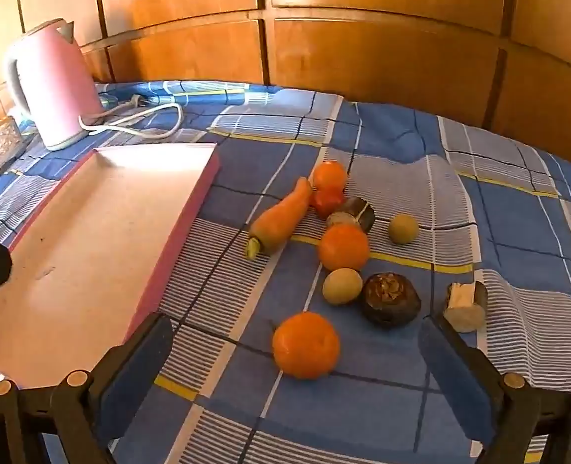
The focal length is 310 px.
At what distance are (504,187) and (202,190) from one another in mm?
352

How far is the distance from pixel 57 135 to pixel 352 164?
51.6 centimetres

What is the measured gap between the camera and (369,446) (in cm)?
14.0

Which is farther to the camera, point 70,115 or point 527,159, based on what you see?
point 70,115

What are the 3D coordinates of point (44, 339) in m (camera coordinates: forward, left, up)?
(0.183, 0.200, -0.090)

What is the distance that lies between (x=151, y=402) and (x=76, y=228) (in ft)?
0.710

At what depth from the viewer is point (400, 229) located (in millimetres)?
249

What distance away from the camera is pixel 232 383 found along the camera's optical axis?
0.571 feet

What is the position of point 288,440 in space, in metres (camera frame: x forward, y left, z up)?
(0.146, -0.001, -0.119)

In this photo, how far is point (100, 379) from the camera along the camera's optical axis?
0.066m

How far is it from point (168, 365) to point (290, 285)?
10.9cm

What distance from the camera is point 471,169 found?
1.084ft

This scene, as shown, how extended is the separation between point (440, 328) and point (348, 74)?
0.458 m

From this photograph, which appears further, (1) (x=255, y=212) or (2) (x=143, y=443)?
(1) (x=255, y=212)

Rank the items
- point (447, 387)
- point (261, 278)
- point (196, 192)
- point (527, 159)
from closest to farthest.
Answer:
point (447, 387) < point (261, 278) < point (196, 192) < point (527, 159)

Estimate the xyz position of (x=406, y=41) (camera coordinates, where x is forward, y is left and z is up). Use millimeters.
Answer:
(374, -184, 291)

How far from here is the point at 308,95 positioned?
17.52 inches

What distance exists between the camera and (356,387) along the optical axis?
0.169 meters

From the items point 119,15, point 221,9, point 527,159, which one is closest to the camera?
point 527,159

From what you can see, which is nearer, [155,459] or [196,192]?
[155,459]

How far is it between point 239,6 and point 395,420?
1.857 feet

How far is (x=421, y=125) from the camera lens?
38.9cm

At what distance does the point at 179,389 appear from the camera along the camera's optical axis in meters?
0.169
